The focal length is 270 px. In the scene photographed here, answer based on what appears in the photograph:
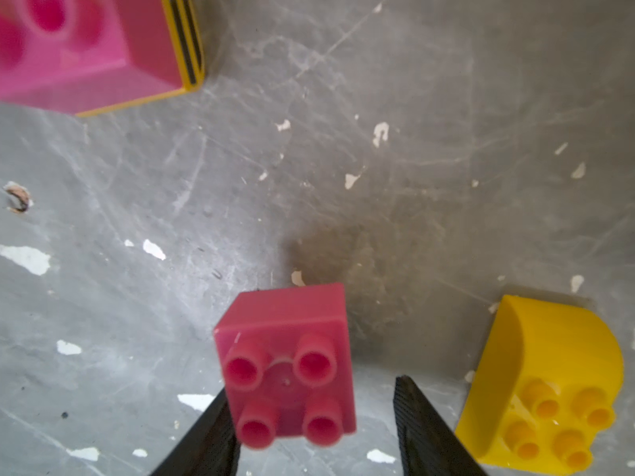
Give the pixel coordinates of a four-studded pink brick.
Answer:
(288, 362)

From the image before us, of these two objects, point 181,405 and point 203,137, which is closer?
point 203,137

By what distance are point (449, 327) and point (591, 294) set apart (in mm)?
52

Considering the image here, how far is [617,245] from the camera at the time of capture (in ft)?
0.31

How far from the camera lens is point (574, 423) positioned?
3.42 inches

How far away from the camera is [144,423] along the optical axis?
0.12 m

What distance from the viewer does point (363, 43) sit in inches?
3.25

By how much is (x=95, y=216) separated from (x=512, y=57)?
5.87 inches

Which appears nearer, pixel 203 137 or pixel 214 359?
pixel 203 137

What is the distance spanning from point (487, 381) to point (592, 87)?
0.10 m

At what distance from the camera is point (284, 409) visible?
68 mm

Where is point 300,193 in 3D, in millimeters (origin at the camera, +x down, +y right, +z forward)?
(-15, -6, 94)

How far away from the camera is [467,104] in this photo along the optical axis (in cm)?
8.6

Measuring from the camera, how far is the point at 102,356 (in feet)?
0.37

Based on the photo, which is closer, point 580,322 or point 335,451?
point 580,322

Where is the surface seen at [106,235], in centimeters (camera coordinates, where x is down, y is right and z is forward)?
(-0.1, -7.9, 10.0)

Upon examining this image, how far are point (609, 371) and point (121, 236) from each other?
0.17 metres

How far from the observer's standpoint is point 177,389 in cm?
11.6
